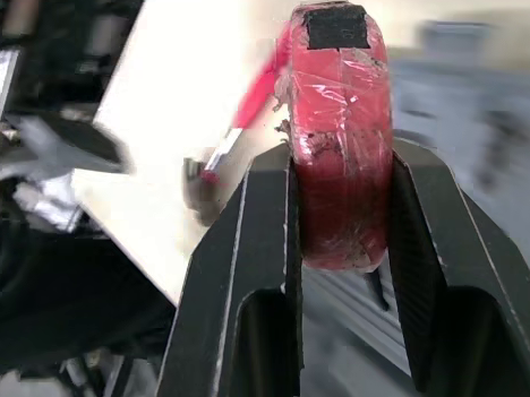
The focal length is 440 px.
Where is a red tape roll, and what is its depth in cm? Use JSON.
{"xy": [334, 101], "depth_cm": 7.9}
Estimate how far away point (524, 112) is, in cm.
19.0
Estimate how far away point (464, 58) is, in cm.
20.9
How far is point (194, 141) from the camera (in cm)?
40.6
